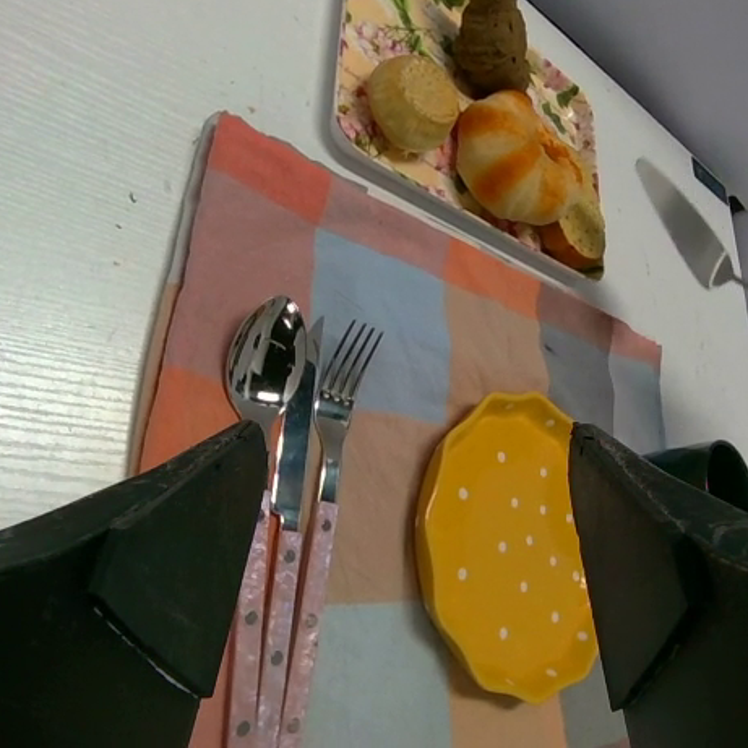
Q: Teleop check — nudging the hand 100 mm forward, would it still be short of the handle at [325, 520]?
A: no
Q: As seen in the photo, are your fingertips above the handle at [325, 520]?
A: yes
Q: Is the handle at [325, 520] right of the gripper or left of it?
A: left
